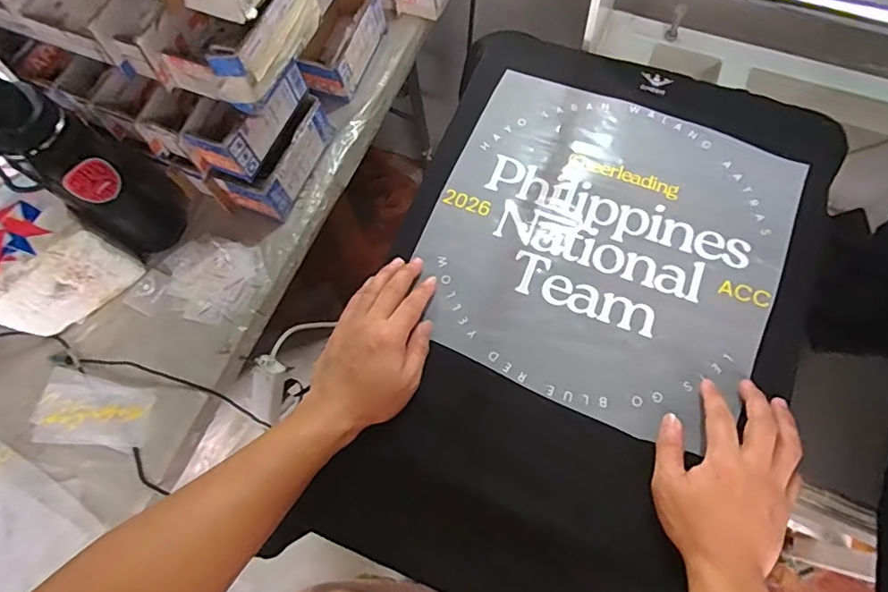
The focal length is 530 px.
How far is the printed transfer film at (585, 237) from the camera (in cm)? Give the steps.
Edges: (434, 199), (768, 322)
Actual size ≈ 36.7 cm
Size in the image = √((768 - 434)² + (322 - 199)²) = 356 px
Depth = focal length · actual size / size in the image = 530 · 36.7 / 356 = 54.6 cm
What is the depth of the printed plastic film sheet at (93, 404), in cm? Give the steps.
Edges: (36, 405), (145, 432)
Actual size ≈ 13.5 cm
Size in the image = √((145 - 36)² + (432 - 405)²) = 112 px
Depth = focal length · actual size / size in the image = 530 · 13.5 / 112 = 63.9 cm
